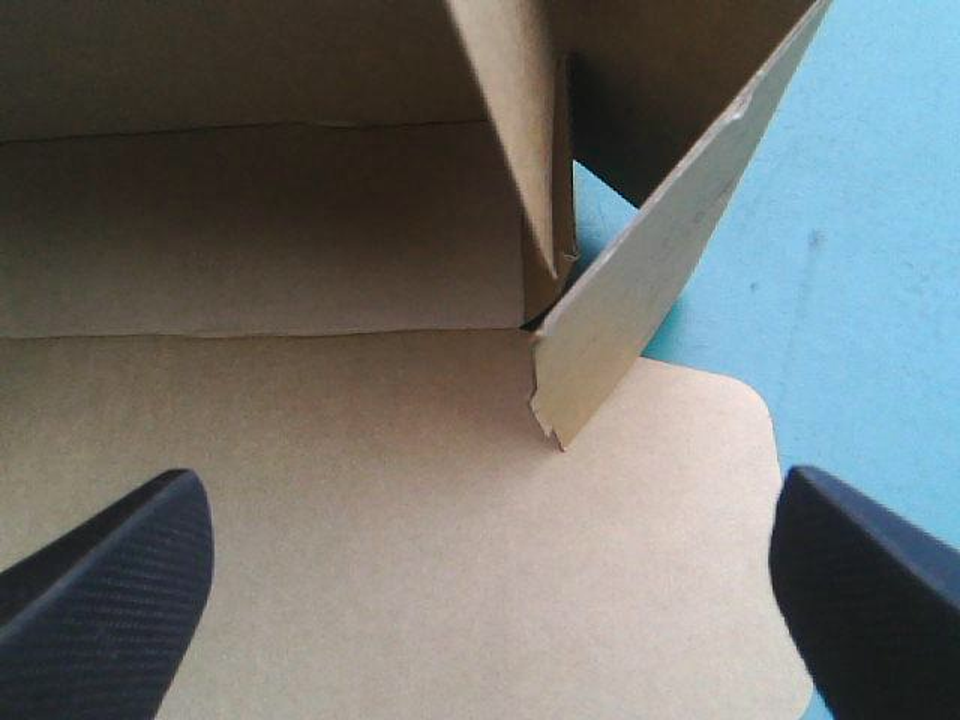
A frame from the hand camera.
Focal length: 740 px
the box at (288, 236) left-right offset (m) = left: 0.089
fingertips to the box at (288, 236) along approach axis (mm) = 231
